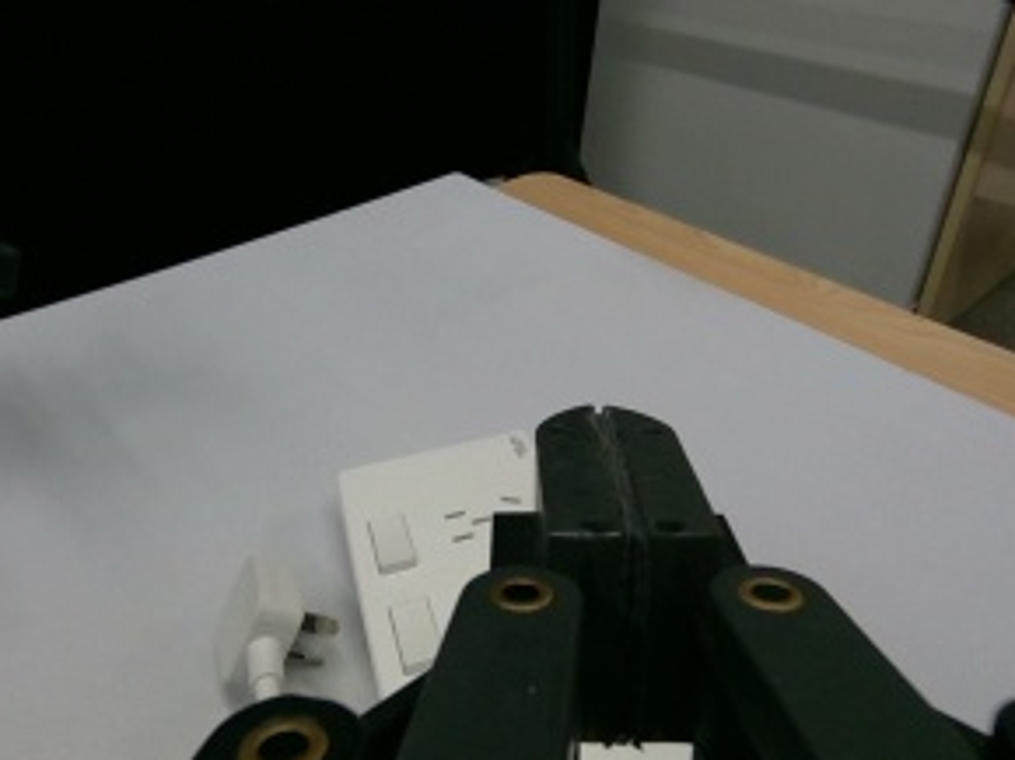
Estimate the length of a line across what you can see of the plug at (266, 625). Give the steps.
Actual size: about 3.6 cm
Edge pixels: (218, 667), (300, 596)
Size in the image = sqrt((300 - 218)^2 + (667 - 596)^2) = 108 px
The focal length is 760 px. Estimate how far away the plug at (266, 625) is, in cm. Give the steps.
Depth = focal length * actual size / size in the image = 760 * 3.6 / 108 = 25.3 cm
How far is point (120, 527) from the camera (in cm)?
33.2
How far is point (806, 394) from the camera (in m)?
0.40
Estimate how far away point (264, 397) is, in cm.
40.7
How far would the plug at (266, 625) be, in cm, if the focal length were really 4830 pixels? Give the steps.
Depth = focal length * actual size / size in the image = 4830 * 3.6 / 108 = 161.0 cm
